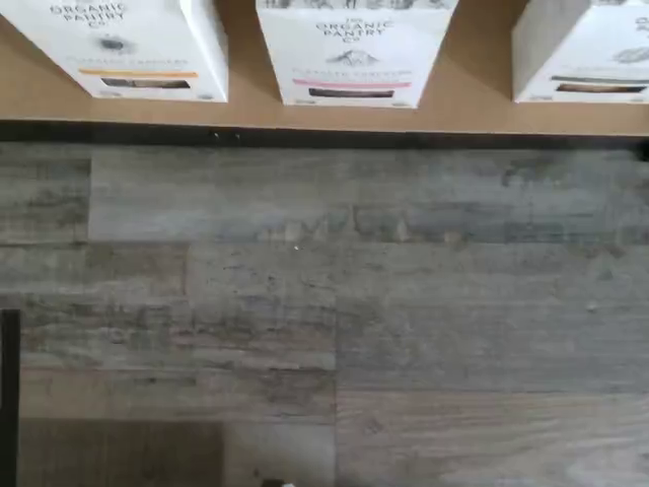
From the viewpoint of this shot, is point (79, 163) under 1.5 metres away? Return a boolean.

True

Tell me the distance from the viewpoint to point (527, 307). Give it in m. Reply in plain English.

About 0.598 metres.

What's the distance to point (308, 195) from the camera position, in m? Reply in plain English.

Approximately 0.613 metres.

Point (245, 303) closer than 0.9 metres to the lens? Return a boolean.

True

How far does the camera sit from point (210, 298), in m? Reply in plain English.

Roughly 0.602 metres from the viewpoint.

What depth would a depth sensor at the camera report for point (521, 166), in m? Reply in plain English.

About 0.615 metres.

quick q: point (339, 221) under 1 metre from the cam? Return a boolean.

True

How far apart are point (210, 298) and point (308, 195) in real space, point to point, in m? Reply in plain English.

I'd say 0.142 metres.

